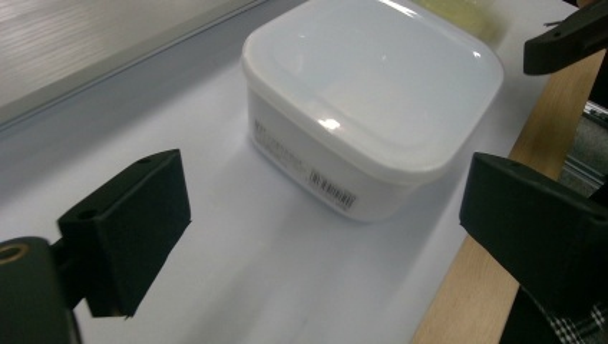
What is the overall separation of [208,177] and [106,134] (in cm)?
6.8

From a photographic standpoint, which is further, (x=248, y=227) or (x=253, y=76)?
(x=248, y=227)

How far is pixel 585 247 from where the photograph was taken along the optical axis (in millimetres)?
62

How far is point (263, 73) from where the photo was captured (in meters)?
0.139

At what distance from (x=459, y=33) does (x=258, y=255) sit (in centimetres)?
16.8

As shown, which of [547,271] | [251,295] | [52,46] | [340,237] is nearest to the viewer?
[547,271]

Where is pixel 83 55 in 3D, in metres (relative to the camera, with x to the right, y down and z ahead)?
(-0.139, -0.074, 0.195)

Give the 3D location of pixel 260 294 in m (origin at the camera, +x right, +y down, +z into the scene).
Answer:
(-0.021, 0.059, 0.151)

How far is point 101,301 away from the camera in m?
0.070

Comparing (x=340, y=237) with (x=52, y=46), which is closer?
(x=340, y=237)

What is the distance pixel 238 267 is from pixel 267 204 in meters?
0.038

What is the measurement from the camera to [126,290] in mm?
72

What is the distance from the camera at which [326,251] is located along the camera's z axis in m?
0.168

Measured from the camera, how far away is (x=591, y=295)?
65mm

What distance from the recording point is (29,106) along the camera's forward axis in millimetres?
175

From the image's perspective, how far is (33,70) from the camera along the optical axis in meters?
0.183

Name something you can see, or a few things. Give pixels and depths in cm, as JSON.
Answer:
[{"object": "container", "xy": [366, 93], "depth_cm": 14.3}]

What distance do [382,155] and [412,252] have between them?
0.077 metres
